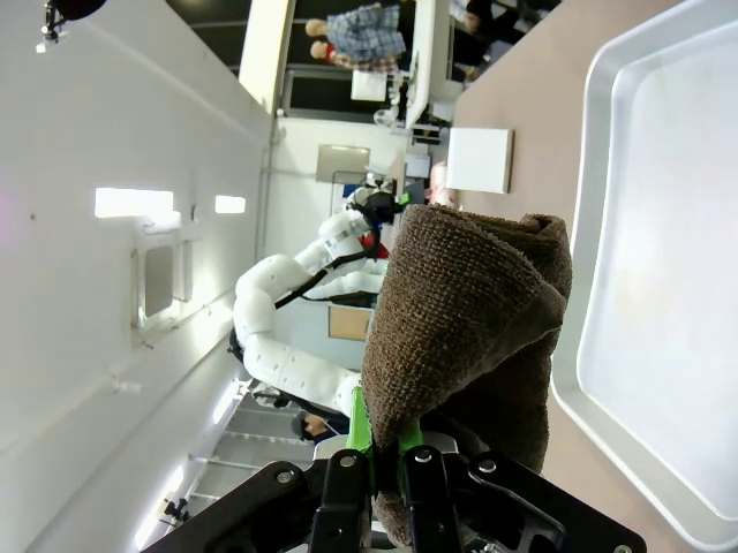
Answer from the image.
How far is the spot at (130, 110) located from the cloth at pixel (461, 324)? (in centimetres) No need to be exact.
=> 305
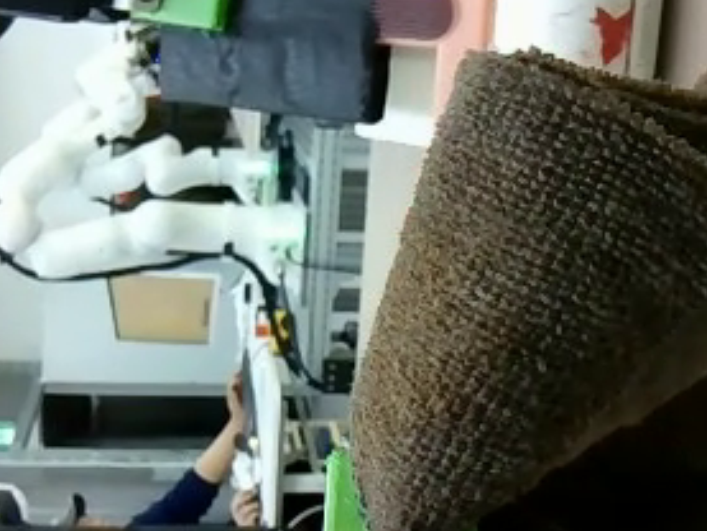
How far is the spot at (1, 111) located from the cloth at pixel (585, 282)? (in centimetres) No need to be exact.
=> 587
